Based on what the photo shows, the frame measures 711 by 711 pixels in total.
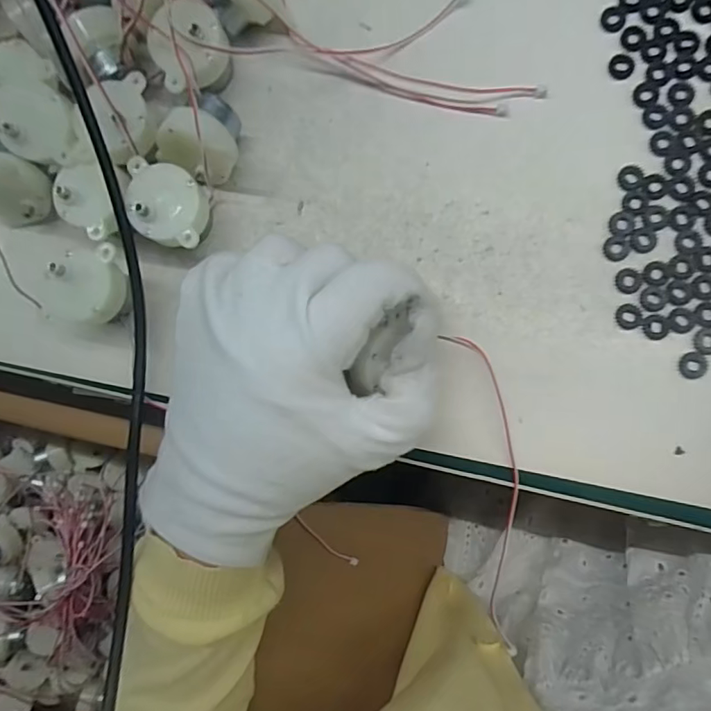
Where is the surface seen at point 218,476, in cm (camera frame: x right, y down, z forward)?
(-5.1, 4.5, 19.5)

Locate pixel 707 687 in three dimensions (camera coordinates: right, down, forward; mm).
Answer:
(140, 132, 194)

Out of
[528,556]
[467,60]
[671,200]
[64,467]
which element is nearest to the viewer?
[671,200]

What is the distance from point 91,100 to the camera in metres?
0.22

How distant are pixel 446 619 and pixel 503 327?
19.0cm

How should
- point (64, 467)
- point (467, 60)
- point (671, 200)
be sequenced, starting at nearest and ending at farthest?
point (671, 200)
point (467, 60)
point (64, 467)

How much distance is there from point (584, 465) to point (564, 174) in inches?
4.85

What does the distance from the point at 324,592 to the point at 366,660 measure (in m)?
0.06

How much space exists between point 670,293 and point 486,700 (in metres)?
0.19

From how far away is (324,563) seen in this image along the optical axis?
0.32m

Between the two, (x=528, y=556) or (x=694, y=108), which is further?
(x=528, y=556)

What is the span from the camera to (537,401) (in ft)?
0.71

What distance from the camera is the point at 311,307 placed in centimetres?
18.0

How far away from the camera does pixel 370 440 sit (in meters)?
0.19

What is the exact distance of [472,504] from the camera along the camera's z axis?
359mm

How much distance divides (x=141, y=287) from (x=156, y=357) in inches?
1.25

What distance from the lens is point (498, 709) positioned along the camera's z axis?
206 mm

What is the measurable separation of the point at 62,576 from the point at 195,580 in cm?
27.0

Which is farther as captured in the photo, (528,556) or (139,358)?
(528,556)

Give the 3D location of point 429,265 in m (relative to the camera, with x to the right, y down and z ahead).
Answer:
(0.033, -0.039, 0.231)

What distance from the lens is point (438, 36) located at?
0.24 m

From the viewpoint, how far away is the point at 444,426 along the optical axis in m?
0.21

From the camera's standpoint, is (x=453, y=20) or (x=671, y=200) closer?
(x=671, y=200)
